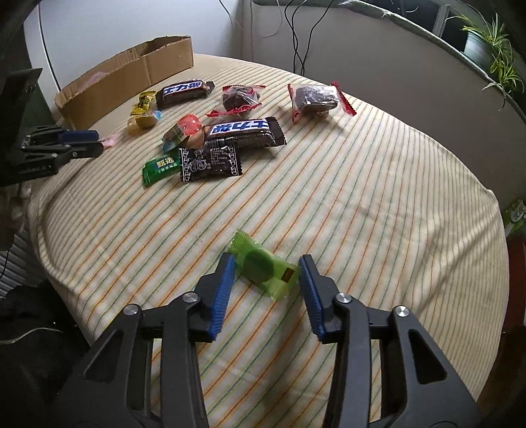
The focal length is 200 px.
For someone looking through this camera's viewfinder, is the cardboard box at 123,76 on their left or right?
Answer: left
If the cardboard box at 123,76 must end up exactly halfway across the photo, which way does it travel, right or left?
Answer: right
